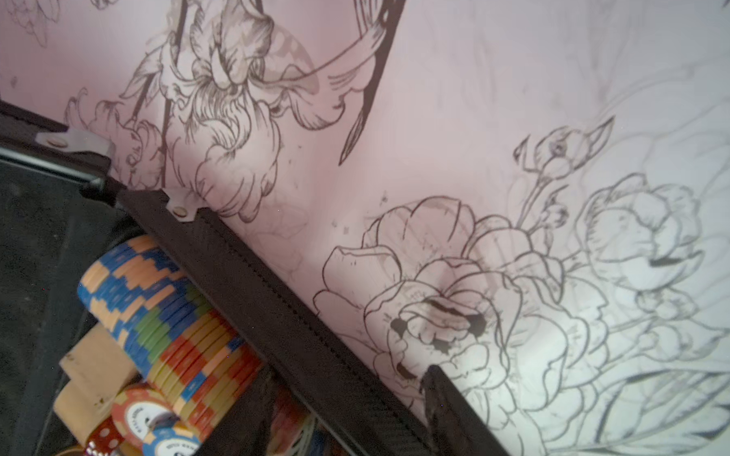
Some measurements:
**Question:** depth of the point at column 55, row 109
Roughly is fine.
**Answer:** 150 millimetres

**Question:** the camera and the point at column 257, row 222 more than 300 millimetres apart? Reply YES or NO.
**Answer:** NO

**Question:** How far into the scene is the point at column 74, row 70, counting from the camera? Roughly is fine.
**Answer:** 140 millimetres

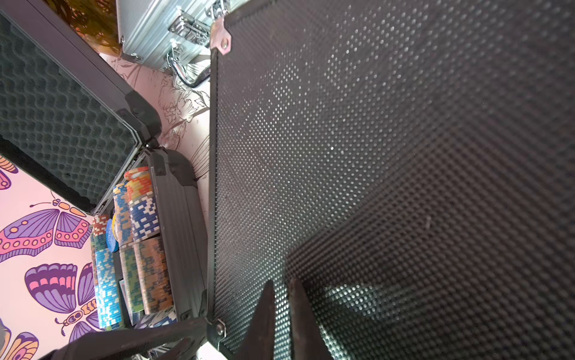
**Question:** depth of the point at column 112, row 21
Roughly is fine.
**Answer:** 313 millimetres

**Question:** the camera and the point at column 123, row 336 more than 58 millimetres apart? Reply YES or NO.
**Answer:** YES

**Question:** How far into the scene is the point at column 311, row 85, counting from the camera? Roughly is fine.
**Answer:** 88 millimetres

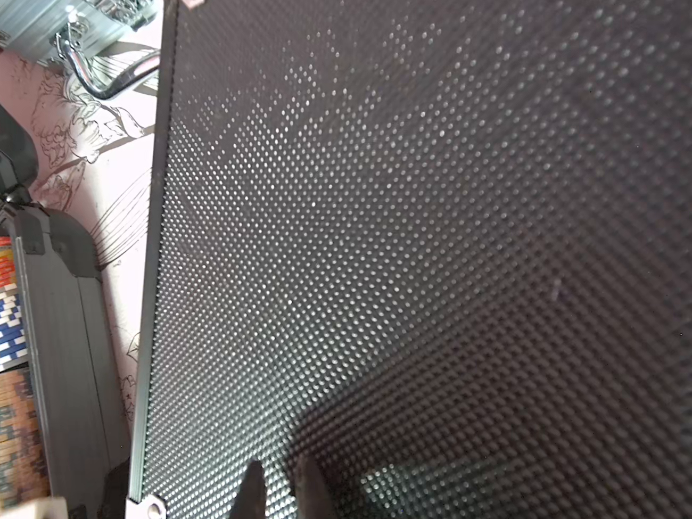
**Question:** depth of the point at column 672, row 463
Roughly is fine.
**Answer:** 74 millimetres

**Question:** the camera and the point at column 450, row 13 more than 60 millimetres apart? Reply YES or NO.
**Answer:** YES

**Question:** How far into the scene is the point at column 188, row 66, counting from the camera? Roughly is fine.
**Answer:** 116 millimetres

